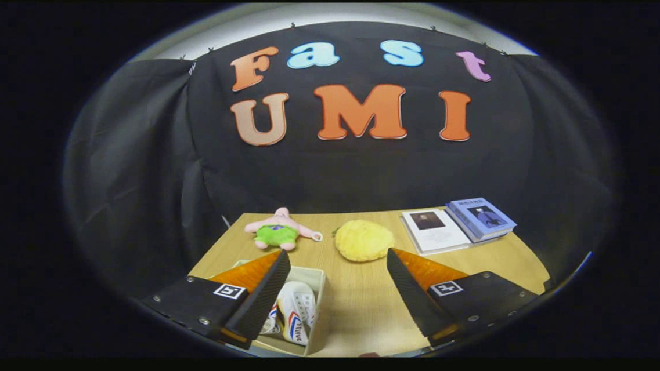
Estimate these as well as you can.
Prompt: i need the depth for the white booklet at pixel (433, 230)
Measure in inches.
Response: roughly 23.2 in

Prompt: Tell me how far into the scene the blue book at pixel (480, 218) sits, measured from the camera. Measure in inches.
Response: roughly 21.0 in

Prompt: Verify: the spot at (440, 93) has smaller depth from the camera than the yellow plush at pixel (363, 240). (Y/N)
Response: N

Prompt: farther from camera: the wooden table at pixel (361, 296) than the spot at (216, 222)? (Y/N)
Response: N

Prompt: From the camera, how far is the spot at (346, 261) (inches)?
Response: roughly 20.5 in

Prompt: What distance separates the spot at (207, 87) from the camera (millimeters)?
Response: roughly 682 mm

